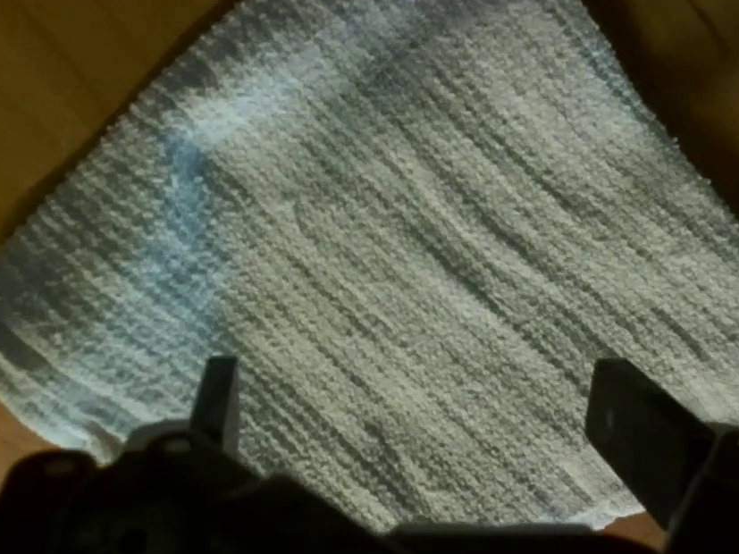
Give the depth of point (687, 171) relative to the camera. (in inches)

7.9 inches

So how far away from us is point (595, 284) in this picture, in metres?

0.211 metres

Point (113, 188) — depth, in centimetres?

18.1 centimetres

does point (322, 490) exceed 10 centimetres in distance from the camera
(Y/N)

Y

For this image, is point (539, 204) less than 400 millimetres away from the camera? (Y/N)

Y

